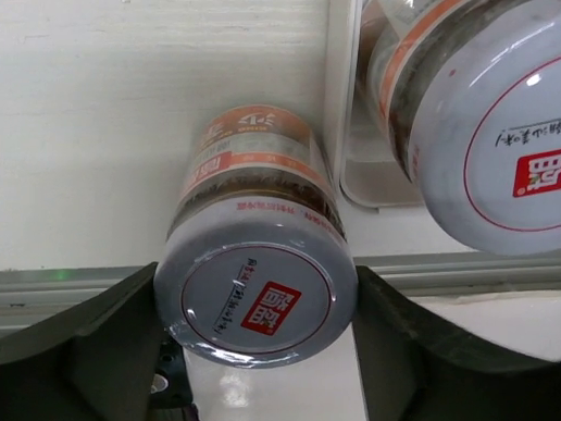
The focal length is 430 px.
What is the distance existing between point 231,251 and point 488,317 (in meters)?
0.22

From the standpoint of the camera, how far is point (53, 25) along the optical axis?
0.555 ft

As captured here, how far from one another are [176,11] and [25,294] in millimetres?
189

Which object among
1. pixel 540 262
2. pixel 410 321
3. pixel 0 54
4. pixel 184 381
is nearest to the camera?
pixel 410 321

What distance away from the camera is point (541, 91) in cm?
8.7

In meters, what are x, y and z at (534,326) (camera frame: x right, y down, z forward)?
(0.164, 0.075, 0.273)

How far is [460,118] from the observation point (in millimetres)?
90

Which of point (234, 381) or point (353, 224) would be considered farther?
point (234, 381)

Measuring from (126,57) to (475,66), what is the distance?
141mm

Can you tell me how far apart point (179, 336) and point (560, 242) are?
11.0 cm

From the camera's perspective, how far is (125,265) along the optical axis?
9.33 inches

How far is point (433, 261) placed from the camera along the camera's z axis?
0.25m

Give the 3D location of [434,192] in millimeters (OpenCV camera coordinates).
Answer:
(36, -4, 101)

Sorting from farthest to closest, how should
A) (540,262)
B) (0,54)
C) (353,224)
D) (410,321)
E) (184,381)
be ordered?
(184,381)
(540,262)
(353,224)
(0,54)
(410,321)

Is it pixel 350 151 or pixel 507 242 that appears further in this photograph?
pixel 350 151

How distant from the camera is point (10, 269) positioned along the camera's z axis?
234 millimetres

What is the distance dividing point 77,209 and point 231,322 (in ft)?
0.42

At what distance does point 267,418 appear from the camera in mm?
314

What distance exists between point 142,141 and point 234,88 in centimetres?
5.0

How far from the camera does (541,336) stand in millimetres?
277

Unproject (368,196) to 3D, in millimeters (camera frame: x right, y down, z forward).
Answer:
(37, -6, 179)

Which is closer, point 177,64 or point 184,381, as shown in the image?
point 177,64

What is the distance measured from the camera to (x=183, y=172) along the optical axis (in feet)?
0.68
